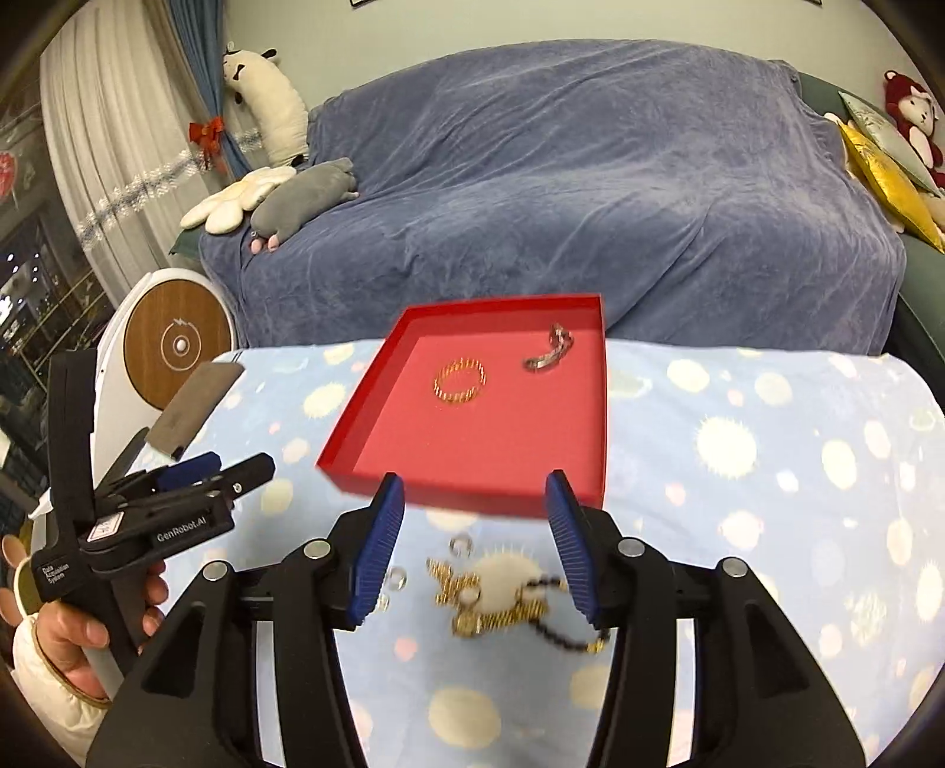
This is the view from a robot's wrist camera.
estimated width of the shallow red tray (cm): 25
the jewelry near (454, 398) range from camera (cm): 38
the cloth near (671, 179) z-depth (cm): 73
